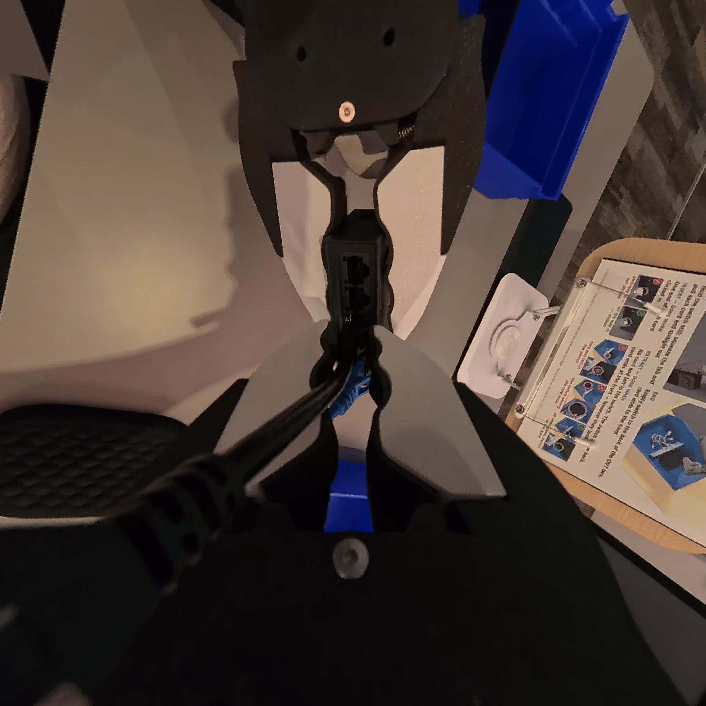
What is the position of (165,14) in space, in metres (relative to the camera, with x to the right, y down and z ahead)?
(-0.163, -0.294, 0.257)

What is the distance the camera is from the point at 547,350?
41.5 cm

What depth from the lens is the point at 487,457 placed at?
0.231 feet

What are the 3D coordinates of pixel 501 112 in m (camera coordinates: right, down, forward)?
(0.214, -0.346, 0.426)

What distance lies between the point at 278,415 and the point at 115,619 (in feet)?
0.147

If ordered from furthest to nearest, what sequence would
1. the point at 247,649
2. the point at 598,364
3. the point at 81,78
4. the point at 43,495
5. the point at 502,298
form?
the point at 502,298 > the point at 598,364 > the point at 43,495 > the point at 81,78 > the point at 247,649

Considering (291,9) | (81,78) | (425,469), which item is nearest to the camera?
(425,469)

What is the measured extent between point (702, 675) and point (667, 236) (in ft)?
9.079

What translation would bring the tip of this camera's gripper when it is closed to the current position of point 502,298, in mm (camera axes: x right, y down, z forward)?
(272, -90, 397)

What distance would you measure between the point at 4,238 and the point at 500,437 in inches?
20.55

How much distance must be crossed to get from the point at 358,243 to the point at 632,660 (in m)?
0.127

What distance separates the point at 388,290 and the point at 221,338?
0.880 feet

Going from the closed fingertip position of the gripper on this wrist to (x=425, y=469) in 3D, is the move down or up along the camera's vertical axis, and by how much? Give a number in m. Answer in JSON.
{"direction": "down", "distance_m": 0.037}

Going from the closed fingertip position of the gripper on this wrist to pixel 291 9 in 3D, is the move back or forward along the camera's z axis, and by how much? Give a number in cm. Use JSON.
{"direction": "back", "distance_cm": 4.5}

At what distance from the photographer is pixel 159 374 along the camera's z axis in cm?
33.8

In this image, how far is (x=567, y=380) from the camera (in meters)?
0.408

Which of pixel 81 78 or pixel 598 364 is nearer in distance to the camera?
pixel 81 78

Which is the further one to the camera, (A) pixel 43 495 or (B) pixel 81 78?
(A) pixel 43 495

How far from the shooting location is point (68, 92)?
24.7 centimetres

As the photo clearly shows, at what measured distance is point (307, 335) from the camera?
0.116m

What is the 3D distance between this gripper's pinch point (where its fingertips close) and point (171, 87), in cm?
31.5

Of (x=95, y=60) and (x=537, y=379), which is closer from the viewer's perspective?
(x=95, y=60)

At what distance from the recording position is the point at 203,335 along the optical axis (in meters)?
0.347

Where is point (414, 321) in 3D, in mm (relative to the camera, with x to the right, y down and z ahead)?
(32, -17, 156)

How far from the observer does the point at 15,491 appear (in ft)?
0.968

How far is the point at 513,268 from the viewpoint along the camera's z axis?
0.535 m
